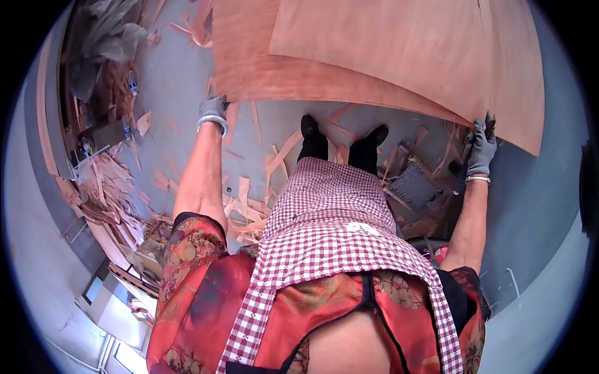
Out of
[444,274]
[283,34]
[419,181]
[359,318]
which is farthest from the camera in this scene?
[419,181]

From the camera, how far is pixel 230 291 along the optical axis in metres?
0.154

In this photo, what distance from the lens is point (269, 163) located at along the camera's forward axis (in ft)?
3.929

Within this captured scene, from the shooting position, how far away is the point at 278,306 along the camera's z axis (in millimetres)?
158

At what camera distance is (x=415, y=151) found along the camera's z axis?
41.11 inches

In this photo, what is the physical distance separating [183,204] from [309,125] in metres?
0.897

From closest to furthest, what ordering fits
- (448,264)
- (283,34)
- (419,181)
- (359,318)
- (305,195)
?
(359,318) → (448,264) → (283,34) → (305,195) → (419,181)

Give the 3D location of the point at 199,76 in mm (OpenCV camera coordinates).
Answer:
(-654, -725, 959)

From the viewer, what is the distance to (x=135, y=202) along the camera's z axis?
68.53 inches

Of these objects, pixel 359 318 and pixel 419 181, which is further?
pixel 419 181

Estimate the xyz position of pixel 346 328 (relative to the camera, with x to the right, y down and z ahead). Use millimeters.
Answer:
(42, 131, 142)

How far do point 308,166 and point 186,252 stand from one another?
1.656 ft

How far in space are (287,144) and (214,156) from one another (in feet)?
2.699

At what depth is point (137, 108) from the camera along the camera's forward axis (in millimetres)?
1066

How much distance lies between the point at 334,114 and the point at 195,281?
107.3cm

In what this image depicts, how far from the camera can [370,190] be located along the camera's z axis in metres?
0.603

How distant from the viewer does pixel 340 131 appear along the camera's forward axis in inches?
42.12

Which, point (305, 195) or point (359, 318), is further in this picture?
point (305, 195)

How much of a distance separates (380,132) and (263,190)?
33.24 inches

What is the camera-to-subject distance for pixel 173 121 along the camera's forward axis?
115.1cm

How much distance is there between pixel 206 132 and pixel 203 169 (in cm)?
8.8

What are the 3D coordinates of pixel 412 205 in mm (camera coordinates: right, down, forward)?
(659, 100, 1005)

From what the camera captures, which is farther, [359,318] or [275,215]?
[275,215]
